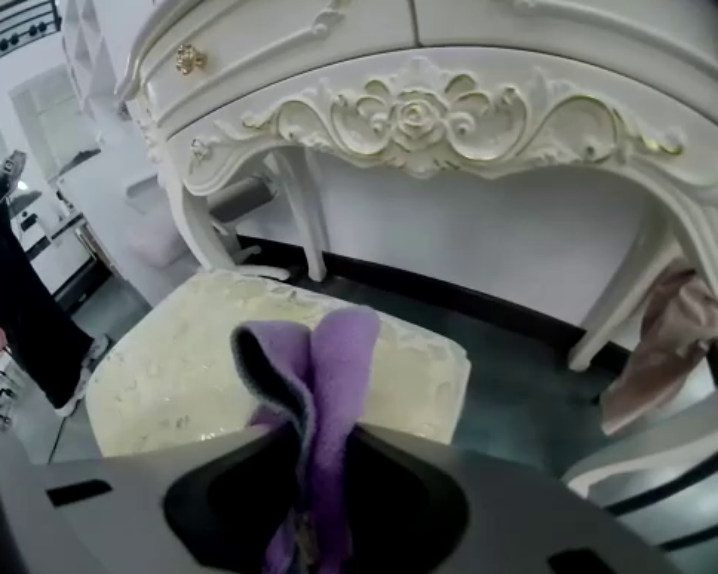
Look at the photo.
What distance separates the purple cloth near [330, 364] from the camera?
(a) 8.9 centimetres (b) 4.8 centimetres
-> a
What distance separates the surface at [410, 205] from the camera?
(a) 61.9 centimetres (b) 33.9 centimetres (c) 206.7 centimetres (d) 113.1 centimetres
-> a
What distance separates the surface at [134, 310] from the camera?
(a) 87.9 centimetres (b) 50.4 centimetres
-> a
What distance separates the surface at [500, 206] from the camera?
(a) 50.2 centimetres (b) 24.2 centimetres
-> a
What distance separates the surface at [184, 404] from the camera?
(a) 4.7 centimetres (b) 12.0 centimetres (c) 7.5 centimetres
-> b
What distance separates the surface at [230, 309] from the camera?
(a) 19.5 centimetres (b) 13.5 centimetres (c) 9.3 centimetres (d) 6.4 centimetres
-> a
